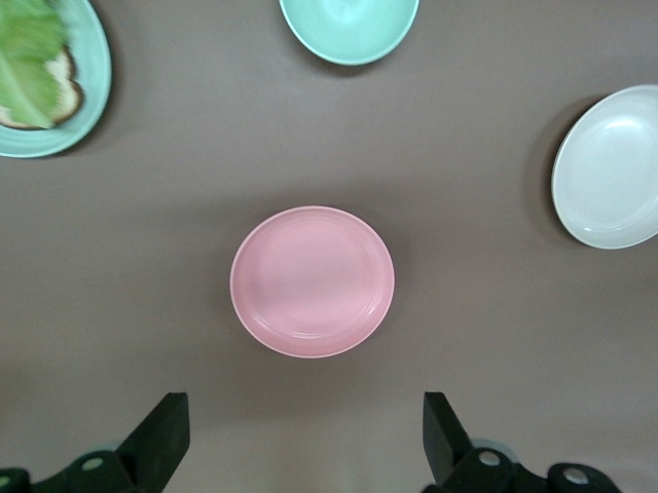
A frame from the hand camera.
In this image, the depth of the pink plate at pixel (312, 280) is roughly 50.6 centimetres.
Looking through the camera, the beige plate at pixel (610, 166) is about 49.3 centimetres away.
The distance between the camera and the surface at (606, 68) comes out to 46.5 centimetres.
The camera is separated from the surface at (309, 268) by 50.1 centimetres.
